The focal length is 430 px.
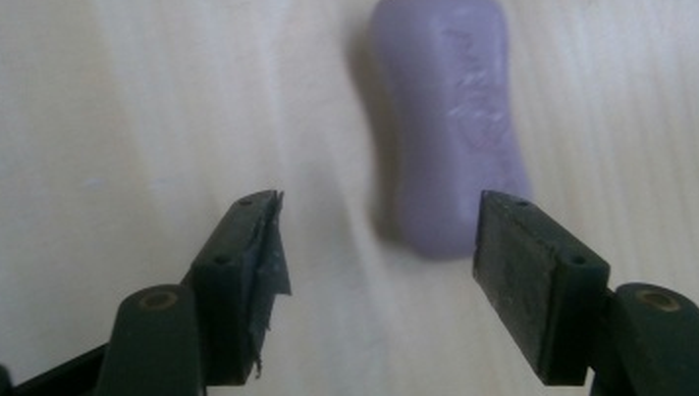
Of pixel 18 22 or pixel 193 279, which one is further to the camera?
pixel 18 22

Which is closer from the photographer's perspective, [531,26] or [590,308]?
[590,308]

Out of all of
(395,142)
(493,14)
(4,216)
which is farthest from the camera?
(395,142)

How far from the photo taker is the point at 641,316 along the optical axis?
0.06 metres

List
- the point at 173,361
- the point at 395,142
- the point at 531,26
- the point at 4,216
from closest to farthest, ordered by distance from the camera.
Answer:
the point at 173,361 < the point at 4,216 < the point at 395,142 < the point at 531,26

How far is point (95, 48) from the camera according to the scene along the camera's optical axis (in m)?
0.13

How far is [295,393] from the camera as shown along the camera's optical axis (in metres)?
0.15

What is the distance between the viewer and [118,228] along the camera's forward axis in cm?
13.2

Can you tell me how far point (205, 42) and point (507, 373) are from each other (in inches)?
6.86

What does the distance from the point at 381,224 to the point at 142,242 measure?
8.3 cm

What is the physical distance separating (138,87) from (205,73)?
0.070 feet

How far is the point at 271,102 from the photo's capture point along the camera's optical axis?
0.485 feet

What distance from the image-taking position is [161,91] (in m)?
0.14

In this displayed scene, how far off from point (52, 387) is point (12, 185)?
0.303ft

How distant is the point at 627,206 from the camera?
20.3 centimetres

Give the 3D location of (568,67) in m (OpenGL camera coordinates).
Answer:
(0.097, 0.058, -0.191)

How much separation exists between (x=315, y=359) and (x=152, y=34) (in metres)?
0.12

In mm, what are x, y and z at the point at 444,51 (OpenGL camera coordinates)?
(30, 47, -137)

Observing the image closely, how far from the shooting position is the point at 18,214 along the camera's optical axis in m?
0.12

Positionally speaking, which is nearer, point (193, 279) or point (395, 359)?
point (193, 279)

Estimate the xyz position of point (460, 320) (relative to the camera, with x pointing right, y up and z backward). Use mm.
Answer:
(44, -49, -173)

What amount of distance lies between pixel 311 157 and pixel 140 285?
7.0cm

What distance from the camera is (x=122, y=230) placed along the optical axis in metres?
0.13
